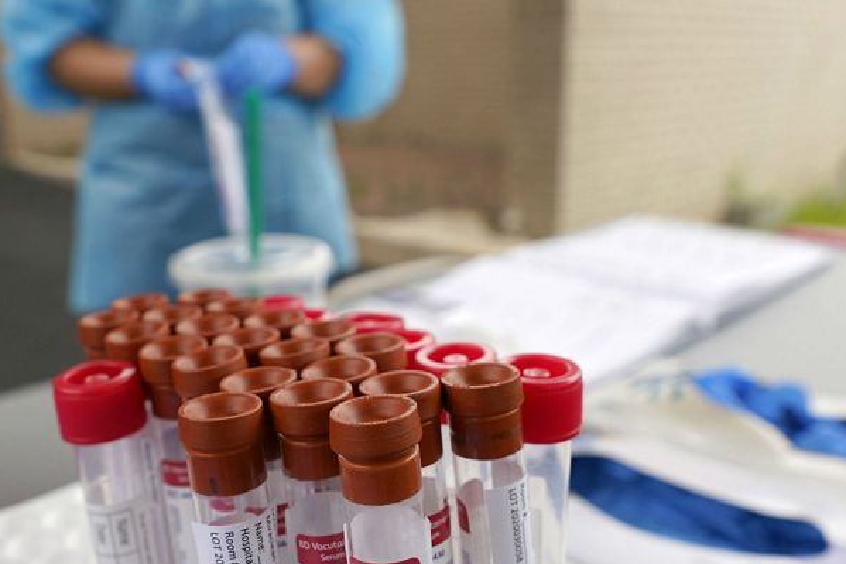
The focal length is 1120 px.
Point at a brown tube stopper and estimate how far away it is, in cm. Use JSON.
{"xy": [377, 448], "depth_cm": 26.0}
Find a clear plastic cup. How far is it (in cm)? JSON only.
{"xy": [261, 274], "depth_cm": 55.9}
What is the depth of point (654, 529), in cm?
45.6
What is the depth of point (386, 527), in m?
0.270
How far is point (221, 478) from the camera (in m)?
0.275
